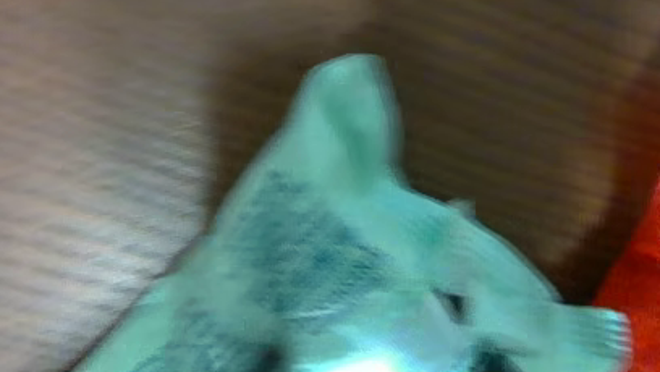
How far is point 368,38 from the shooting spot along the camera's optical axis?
100 millimetres

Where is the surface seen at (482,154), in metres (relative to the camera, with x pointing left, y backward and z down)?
(-0.031, -0.105, -0.006)

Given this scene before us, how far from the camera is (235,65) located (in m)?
0.101

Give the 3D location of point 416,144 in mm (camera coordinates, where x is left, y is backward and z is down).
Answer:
(-18, -105, -8)

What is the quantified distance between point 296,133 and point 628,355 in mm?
71

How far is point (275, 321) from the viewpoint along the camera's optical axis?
0.095 metres

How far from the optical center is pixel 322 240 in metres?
0.094

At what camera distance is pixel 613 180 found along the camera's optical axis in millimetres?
107

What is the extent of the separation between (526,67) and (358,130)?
0.120 feet

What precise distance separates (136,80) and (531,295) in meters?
0.084

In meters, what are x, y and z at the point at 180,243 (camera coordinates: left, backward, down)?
(0.030, -0.108, 0.012)

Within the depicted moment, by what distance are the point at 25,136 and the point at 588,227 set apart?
0.114 metres

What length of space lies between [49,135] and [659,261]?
116mm

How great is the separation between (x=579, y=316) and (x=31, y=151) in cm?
10.6

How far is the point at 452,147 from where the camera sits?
0.105 m

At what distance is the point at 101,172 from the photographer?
0.344 feet

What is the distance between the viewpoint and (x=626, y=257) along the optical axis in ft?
0.323

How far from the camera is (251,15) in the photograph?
3.90 inches
